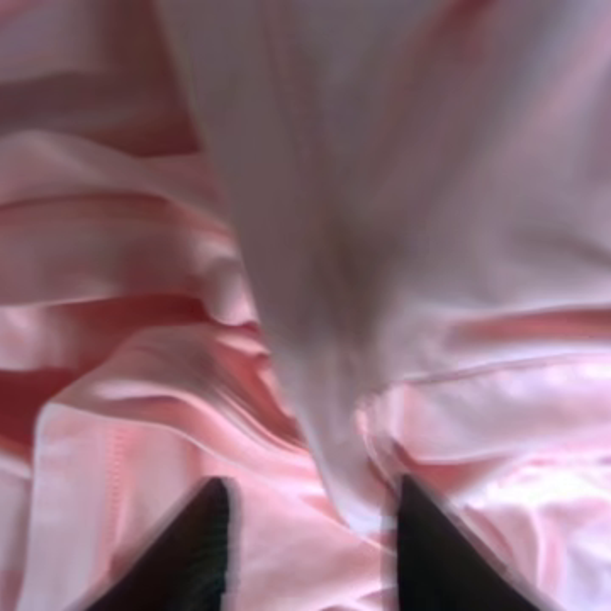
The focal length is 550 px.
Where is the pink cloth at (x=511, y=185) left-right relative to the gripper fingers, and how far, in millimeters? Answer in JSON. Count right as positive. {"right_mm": 40}
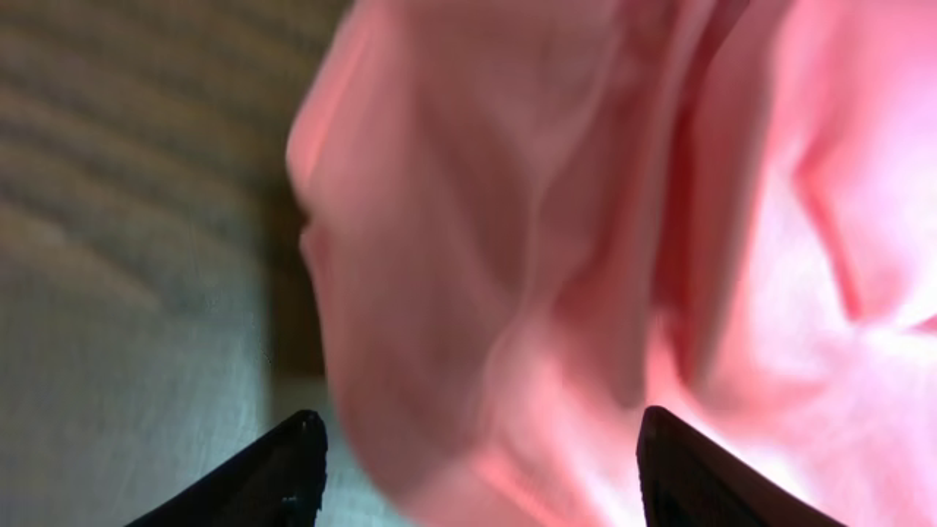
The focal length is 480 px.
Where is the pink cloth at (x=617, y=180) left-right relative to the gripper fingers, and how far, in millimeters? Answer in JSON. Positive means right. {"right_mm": 37}
